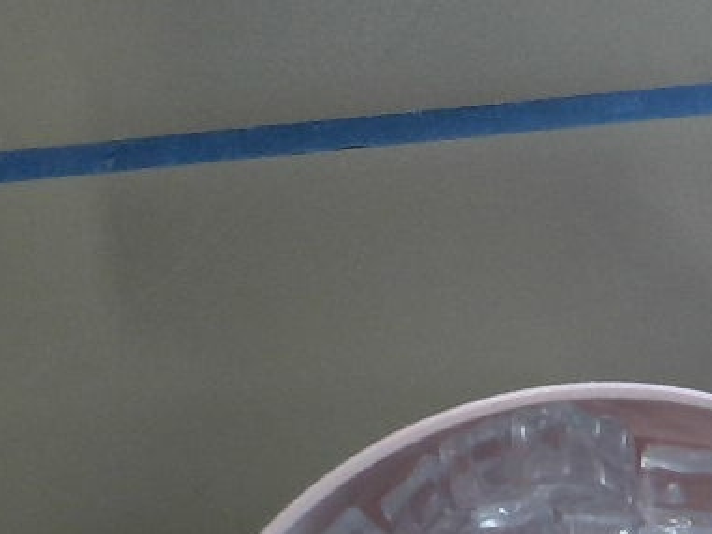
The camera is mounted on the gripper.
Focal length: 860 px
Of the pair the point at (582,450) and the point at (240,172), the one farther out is the point at (240,172).
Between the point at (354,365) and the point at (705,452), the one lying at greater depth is the point at (354,365).
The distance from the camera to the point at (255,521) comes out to 11.3 in.
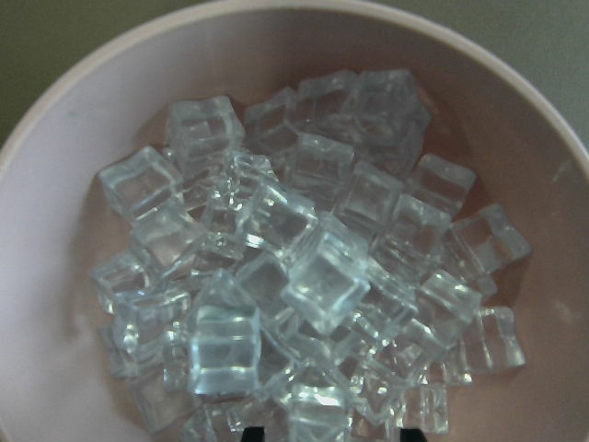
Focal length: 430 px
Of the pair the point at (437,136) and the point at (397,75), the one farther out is the point at (437,136).
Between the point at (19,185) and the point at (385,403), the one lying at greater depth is the point at (385,403).
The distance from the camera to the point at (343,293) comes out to 5.4 in.
